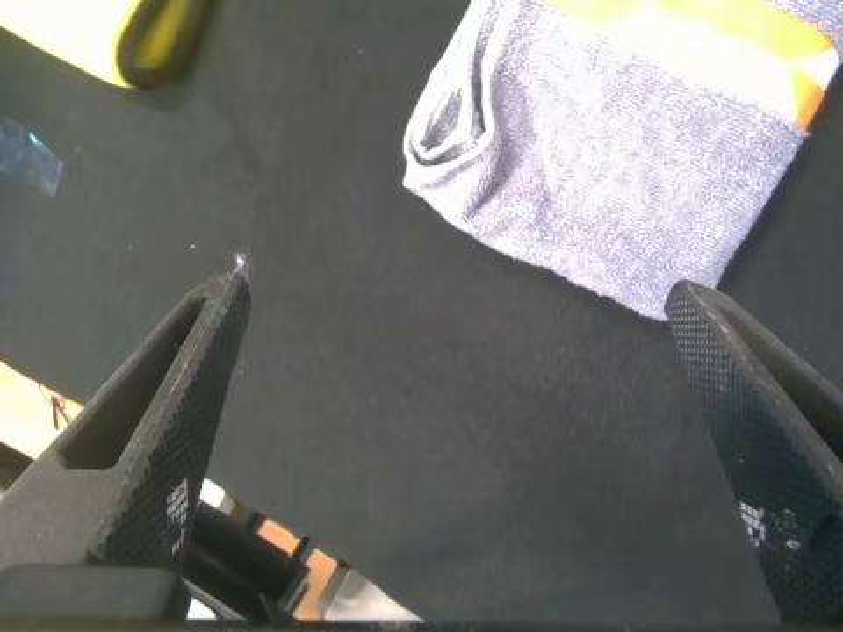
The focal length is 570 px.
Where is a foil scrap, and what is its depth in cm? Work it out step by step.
Location: (21, 150)
Endpoints: (14, 175), (34, 134)
Apparent size = √((34 − 14)² + (175 − 134)²) = 46 px
True size ≈ 3.1 cm
Depth = focal length × true size ÷ apparent size = 570 × 3.1 ÷ 46 = 38.4 cm
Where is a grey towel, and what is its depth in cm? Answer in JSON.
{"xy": [615, 158], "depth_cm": 25.7}
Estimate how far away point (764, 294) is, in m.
0.294
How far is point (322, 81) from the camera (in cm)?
32.3
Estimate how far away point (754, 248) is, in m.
0.291
